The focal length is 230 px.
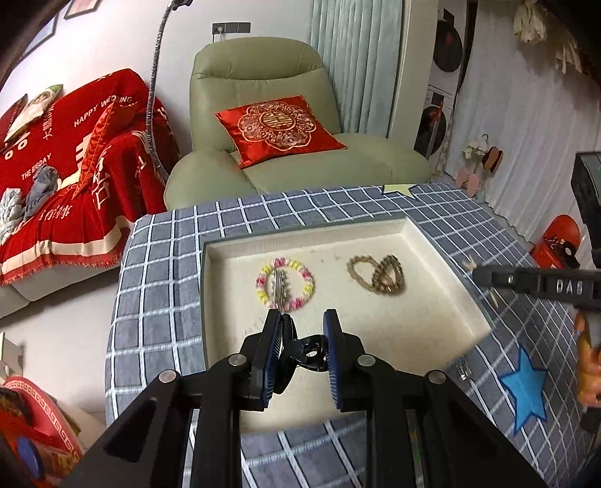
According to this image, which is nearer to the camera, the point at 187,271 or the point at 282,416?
the point at 282,416

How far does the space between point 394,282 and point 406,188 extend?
0.298 m

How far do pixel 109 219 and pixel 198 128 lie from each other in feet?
1.905

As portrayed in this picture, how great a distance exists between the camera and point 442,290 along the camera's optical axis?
264mm

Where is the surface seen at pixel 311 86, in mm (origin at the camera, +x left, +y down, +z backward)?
(-42, -895, -976)

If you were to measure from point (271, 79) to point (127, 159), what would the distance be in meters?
0.798

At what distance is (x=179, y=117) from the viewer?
1100 millimetres

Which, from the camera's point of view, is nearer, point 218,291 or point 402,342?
point 402,342

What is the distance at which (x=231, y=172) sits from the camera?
0.635 m

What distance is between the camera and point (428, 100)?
1.303 meters

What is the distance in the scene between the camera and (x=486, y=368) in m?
0.182

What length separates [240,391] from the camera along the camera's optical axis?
0.214 ft

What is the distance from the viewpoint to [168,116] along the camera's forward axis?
105.6cm

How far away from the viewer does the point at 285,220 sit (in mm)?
348

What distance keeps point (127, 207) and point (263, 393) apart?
795mm

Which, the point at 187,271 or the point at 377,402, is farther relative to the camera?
the point at 187,271

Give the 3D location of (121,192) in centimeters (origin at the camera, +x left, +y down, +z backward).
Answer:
(57.9, -20.6, -54.8)
